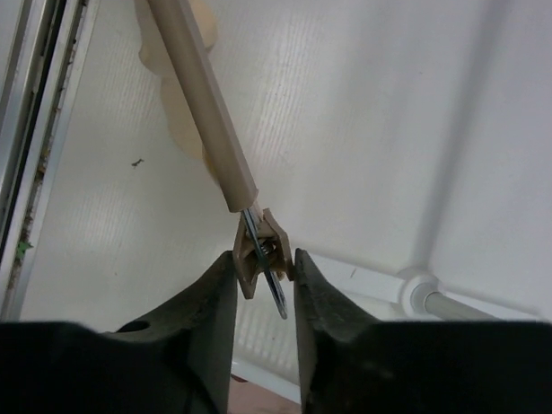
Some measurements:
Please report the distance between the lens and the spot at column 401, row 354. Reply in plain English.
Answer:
The depth is 0.032 m.
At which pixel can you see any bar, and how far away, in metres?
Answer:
column 201, row 92, 0.119 m
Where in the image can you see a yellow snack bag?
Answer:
There isn't a yellow snack bag in this view.
